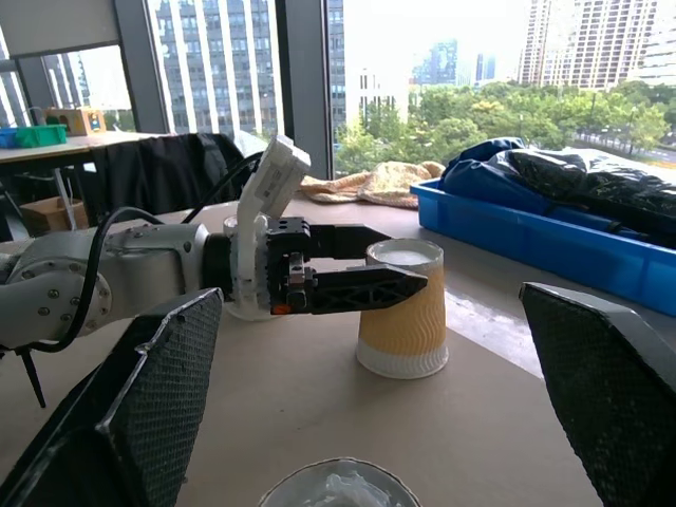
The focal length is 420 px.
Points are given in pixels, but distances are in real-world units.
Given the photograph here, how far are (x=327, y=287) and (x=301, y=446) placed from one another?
3.71 inches

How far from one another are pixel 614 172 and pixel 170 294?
0.445m

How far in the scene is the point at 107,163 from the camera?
0.902 metres

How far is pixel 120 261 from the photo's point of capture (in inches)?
10.28

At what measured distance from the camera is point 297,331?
13.77 inches

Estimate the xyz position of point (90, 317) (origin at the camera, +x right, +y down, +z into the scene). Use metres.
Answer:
(-0.150, 0.039, 0.257)

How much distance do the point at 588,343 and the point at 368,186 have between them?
0.683 m

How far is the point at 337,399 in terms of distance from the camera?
0.274 metres

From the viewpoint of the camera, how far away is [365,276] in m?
0.265

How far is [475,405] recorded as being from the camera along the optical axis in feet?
0.859

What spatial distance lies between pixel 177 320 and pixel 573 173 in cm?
46.9

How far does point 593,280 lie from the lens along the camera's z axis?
16.03 inches

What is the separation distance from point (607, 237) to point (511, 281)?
93mm

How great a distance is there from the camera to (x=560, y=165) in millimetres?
447

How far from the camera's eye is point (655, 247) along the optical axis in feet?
1.143

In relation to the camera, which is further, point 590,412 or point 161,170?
point 161,170

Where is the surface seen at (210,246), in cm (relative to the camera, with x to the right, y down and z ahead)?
(-8.3, -0.5, 28.5)

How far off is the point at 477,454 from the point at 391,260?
5.03 inches

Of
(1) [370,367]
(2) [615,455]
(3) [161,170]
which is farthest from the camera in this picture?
(3) [161,170]

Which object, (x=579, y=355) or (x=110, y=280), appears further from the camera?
(x=110, y=280)

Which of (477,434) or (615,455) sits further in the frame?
(477,434)

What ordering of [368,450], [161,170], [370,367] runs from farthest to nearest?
[161,170] > [370,367] > [368,450]

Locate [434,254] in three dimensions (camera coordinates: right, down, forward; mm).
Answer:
(71, 0, 290)
